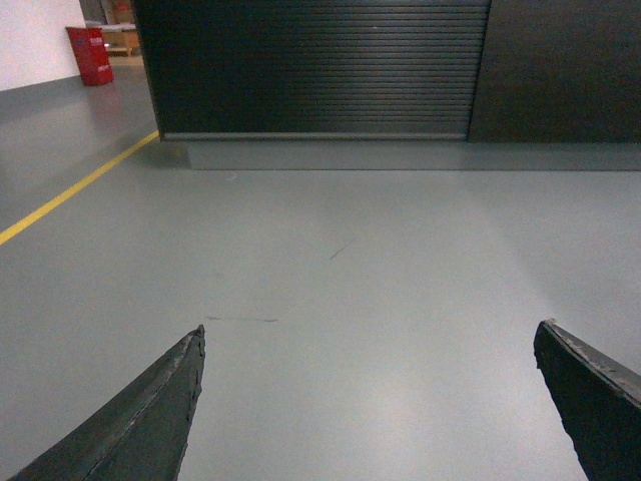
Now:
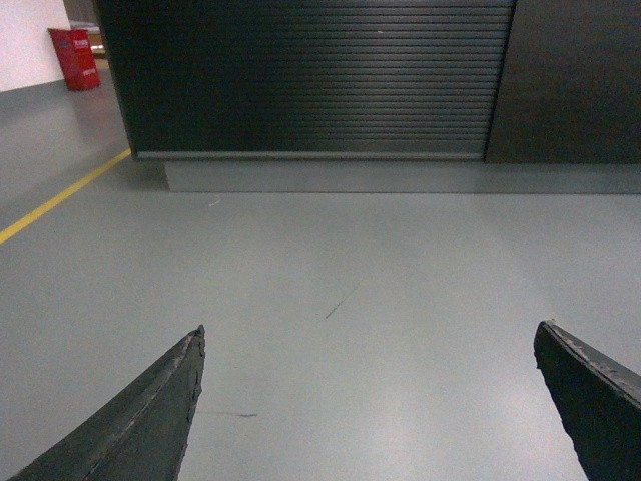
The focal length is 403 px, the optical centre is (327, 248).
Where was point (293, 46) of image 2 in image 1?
[301, 40]
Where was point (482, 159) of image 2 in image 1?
[465, 139]
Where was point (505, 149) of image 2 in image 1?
[484, 129]
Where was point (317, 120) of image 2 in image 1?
[321, 105]
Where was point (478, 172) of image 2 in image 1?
[462, 151]
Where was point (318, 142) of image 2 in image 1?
[322, 124]
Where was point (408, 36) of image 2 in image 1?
[399, 31]
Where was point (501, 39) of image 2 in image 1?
[479, 33]
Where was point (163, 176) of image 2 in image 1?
[186, 156]
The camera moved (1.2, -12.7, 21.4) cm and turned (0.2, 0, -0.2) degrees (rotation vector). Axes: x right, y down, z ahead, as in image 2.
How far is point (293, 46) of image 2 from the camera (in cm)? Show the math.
In image 1: (301, 40)
Lens distortion: small
With the camera's turn undone = (301, 40) rotated by (-0.2, 0, 0.2) degrees = (302, 42)
Disparity in x = 302 - 293 = 9 px, too small to triangulate
Estimated depth ~ 129.0 cm
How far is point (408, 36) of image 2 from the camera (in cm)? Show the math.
In image 1: (399, 31)
Lens distortion: small
With the camera's turn undone = (399, 31) rotated by (-0.2, 0, 0.2) degrees = (400, 33)
Disparity in x = 400 - 408 = -8 px, too small to triangulate
Estimated depth ~ 126.9 cm
